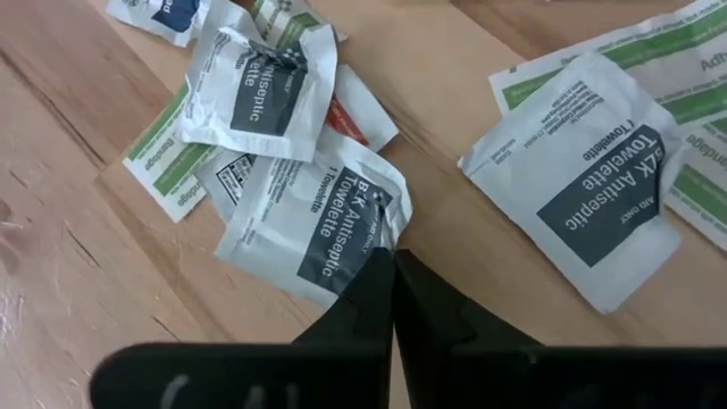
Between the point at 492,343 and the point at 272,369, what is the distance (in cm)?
3.8

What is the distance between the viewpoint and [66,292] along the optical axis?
15.4cm

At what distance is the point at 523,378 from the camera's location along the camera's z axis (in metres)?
0.040

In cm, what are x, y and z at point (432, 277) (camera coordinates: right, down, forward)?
(1.5, 1.6, 8.5)

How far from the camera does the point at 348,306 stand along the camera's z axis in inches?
2.78

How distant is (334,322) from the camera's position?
0.212 feet

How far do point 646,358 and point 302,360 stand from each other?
34 millimetres

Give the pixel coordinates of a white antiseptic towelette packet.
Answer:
(324, 222)

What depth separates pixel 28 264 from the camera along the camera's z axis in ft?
0.515

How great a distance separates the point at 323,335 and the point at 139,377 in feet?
0.100

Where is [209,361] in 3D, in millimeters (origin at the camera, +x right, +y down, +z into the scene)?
(-15, 14, 34)

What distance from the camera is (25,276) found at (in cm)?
15.7

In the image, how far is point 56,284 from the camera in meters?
0.155

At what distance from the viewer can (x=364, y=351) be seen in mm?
35
